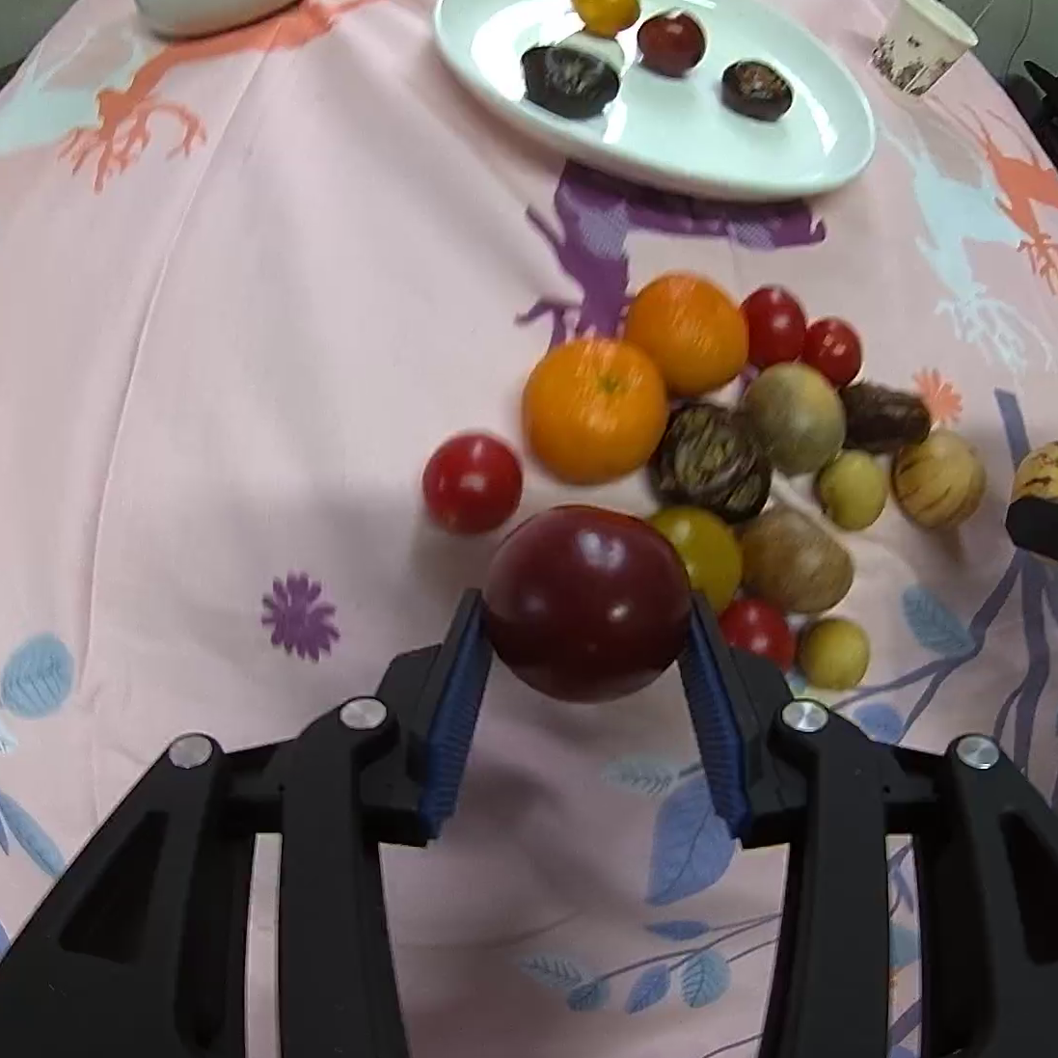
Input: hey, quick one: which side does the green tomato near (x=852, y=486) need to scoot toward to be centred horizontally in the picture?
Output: left
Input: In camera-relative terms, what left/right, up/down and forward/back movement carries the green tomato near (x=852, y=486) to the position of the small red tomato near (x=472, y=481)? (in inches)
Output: left 5.1; up 0.2; back 1.3
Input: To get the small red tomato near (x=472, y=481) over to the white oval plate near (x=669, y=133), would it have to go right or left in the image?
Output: right
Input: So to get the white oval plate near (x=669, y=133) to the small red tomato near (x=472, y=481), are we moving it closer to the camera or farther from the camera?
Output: closer
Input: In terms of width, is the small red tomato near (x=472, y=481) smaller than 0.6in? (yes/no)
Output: No.
